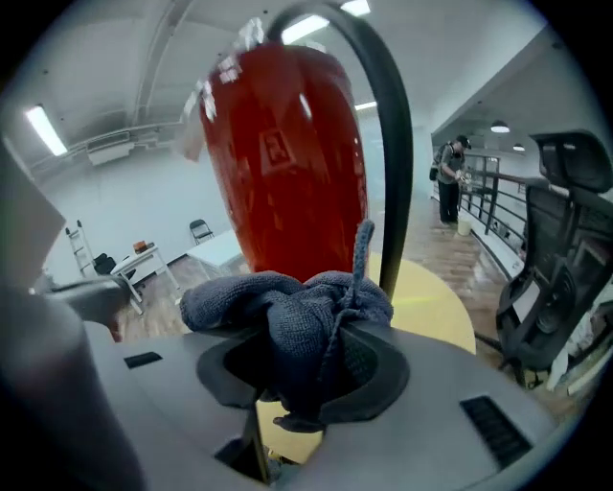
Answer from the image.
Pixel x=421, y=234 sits 1.9 m from the camera.
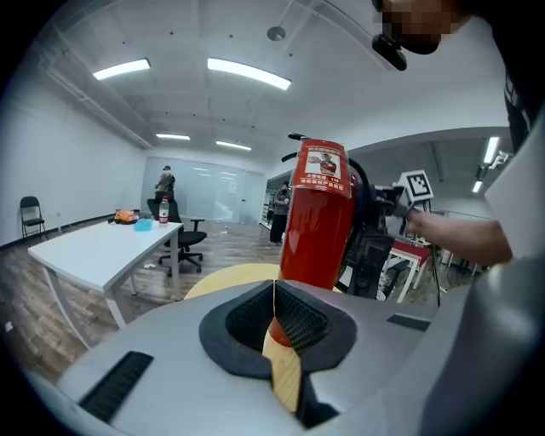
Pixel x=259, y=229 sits 4.8 m from the camera.
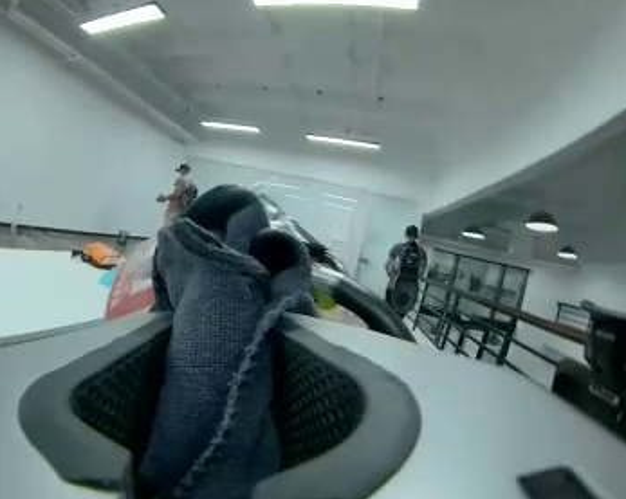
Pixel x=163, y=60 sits 3.5 m from the camera.
